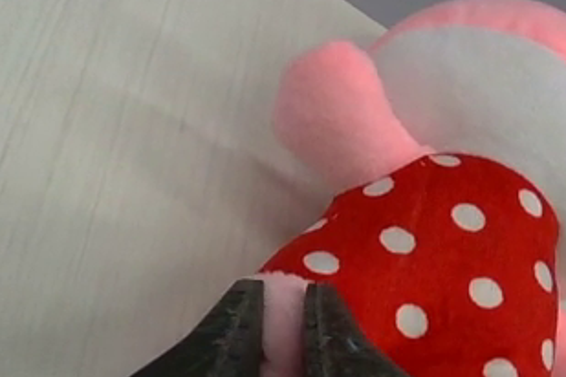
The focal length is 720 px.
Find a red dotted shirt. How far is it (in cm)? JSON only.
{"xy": [436, 253], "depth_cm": 17.0}
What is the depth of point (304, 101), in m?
0.18
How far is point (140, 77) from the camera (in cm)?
21.2
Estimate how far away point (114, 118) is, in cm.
20.1
